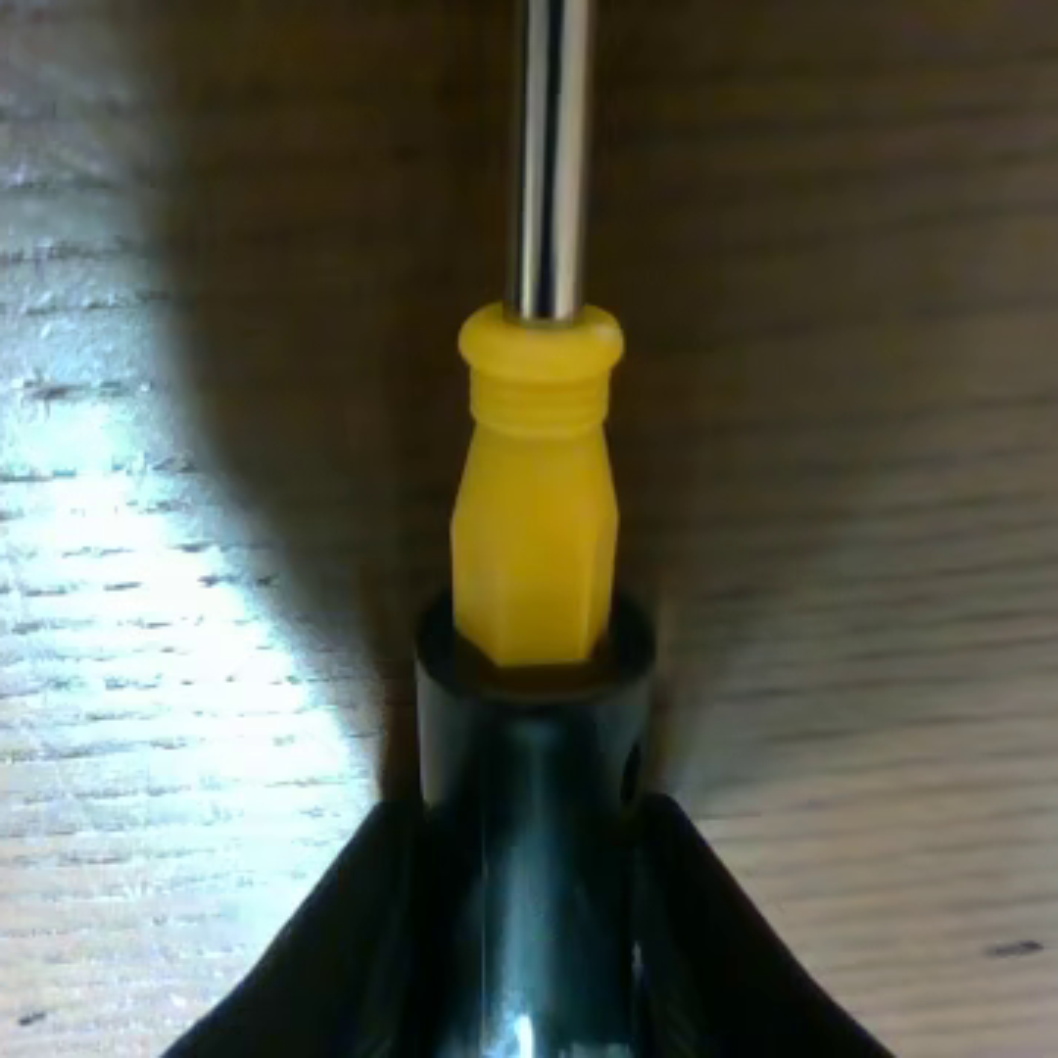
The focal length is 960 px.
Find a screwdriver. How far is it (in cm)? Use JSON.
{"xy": [542, 342], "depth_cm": 6.3}
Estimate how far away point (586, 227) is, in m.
0.064
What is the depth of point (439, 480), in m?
0.075
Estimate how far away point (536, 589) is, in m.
0.070
